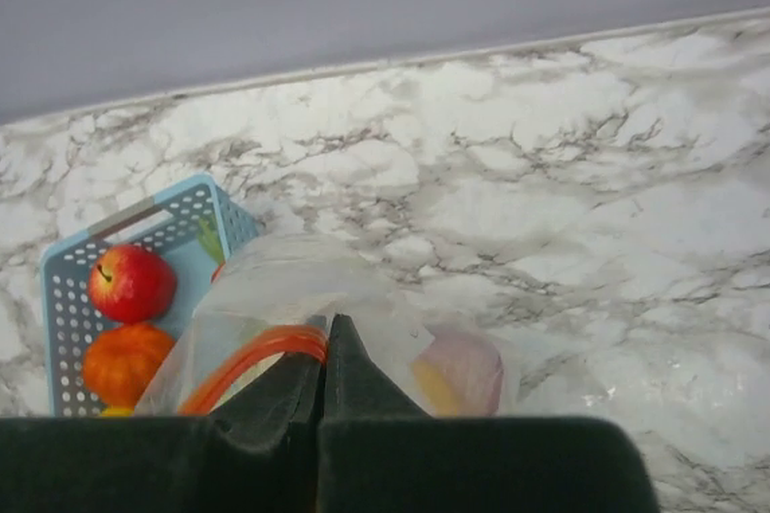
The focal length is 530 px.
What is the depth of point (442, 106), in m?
0.504
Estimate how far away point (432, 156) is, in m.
0.495
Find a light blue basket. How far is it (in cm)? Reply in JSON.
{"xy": [159, 222], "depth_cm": 52.5}
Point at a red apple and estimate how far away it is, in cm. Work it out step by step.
Position in the image: (132, 282)
Endpoints: (95, 267), (169, 304)
Size in the image = sqrt((169 - 95)**2 + (304 - 267)**2) = 83 px
Actual size ~ 7.8 cm
Distance = focal length * actual size / size in the image = 530 * 7.8 / 83 = 49.8 cm
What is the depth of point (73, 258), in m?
0.533
